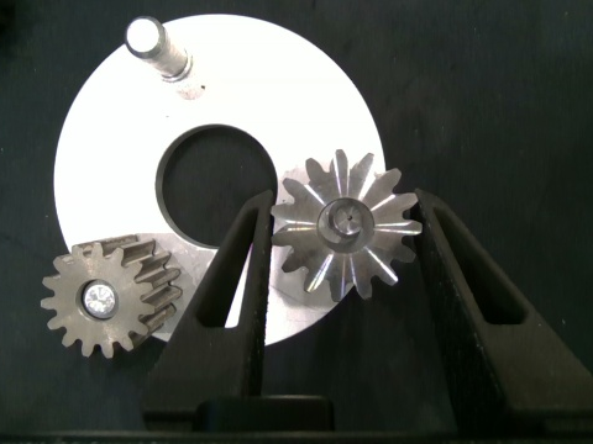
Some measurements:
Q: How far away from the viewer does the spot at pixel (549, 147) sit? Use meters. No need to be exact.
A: 0.16
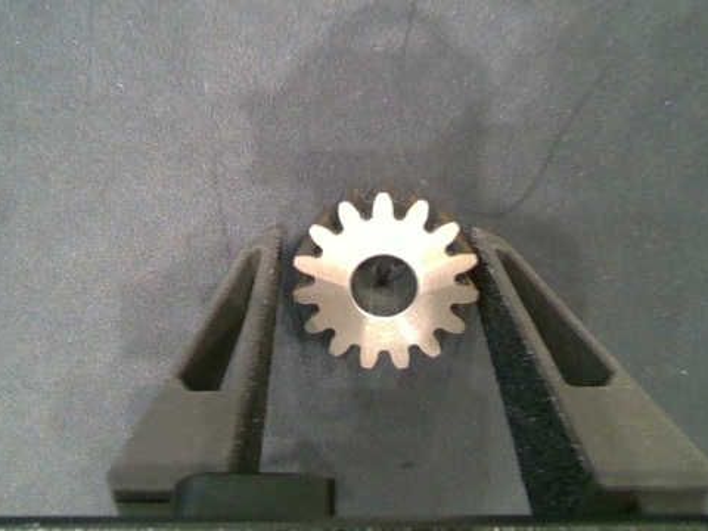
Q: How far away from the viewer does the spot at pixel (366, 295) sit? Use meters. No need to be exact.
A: 0.12
